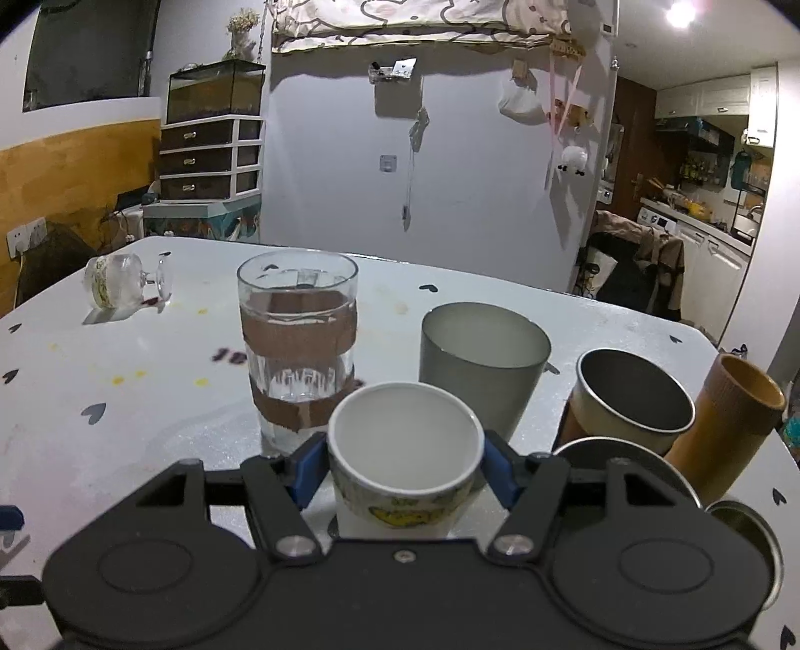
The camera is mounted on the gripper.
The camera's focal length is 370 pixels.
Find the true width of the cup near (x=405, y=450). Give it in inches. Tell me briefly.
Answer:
Close to 2.0 inches.
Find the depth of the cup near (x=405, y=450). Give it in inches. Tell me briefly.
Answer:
Estimated at 5.9 inches.
